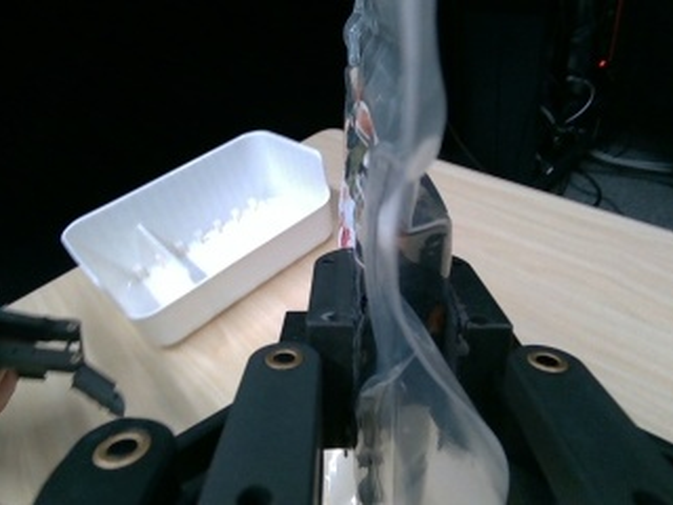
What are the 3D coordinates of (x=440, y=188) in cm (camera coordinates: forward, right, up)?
(52.3, 11.9, 7.4)

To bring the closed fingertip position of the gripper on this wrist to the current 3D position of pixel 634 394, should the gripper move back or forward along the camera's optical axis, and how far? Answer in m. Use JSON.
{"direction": "forward", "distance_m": 0.184}

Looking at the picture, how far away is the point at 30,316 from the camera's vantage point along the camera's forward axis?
0.963ft

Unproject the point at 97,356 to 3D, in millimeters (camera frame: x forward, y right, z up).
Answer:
(430, -224, -98)

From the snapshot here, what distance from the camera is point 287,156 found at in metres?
0.51

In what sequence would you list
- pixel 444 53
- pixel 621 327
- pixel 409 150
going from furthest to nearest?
pixel 444 53
pixel 621 327
pixel 409 150

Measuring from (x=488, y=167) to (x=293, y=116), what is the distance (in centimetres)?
67.3

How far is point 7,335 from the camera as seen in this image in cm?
28.6

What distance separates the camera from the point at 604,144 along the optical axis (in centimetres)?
165.5

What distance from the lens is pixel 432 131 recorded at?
7.3 centimetres

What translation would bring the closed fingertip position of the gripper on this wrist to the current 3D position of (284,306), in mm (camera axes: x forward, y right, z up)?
(316, -58, -44)

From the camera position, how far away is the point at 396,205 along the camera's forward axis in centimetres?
7.4

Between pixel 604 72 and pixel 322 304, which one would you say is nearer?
pixel 322 304

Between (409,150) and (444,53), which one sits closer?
(409,150)

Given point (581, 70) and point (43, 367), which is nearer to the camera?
point (43, 367)

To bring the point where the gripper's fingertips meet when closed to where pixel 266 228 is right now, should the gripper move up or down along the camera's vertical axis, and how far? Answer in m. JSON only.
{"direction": "up", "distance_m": 0.035}

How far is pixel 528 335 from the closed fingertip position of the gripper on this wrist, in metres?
0.28

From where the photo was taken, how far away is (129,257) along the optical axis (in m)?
0.49

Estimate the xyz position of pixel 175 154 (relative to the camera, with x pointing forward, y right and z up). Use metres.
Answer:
(1.173, -0.411, 0.250)

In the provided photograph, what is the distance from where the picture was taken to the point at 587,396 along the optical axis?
6.2cm

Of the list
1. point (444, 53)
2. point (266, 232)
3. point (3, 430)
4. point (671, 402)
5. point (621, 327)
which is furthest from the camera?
point (444, 53)

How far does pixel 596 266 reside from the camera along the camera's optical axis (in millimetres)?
388

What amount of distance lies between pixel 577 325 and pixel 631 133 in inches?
64.29

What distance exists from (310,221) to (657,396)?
311 millimetres

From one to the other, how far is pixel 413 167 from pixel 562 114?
5.492ft

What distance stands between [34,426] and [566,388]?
445mm

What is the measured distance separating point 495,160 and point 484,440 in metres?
1.55
